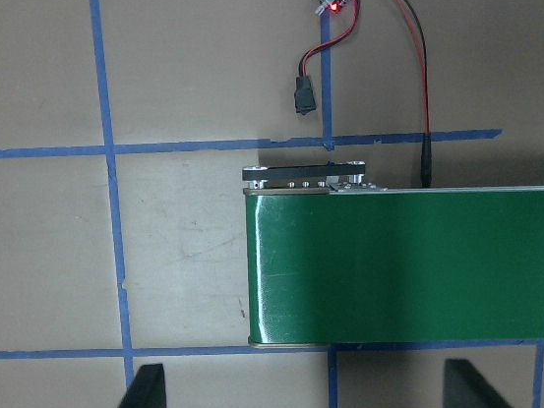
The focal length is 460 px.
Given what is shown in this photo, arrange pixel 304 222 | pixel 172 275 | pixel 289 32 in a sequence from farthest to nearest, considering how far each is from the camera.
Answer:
pixel 172 275 → pixel 289 32 → pixel 304 222

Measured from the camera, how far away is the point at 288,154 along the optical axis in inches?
19.74

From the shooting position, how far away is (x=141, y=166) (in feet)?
1.660

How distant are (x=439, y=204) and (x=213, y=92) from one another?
25.9 cm

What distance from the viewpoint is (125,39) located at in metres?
0.485

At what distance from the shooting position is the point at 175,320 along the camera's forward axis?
53.3 centimetres

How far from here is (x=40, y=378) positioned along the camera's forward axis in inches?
21.59

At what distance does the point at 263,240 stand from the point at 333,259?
0.070 m

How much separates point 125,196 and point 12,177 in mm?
130

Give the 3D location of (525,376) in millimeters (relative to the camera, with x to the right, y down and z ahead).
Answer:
(298, 202, 535)

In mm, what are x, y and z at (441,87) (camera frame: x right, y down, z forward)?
(180, -124, 488)

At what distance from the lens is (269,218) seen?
43.1 cm

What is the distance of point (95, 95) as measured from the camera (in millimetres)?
495

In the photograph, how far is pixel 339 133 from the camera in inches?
19.57

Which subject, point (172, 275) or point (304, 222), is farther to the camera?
point (172, 275)

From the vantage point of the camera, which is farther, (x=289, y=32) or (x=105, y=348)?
(x=105, y=348)

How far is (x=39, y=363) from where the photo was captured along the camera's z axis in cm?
54.5

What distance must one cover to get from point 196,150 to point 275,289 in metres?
0.178

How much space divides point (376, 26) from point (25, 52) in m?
0.377

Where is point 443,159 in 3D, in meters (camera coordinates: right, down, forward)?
(0.187, -0.048, 0.500)

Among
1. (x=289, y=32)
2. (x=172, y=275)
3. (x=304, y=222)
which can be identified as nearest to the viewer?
(x=304, y=222)

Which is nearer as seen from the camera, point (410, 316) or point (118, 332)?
point (410, 316)

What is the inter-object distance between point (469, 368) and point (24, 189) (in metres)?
0.510
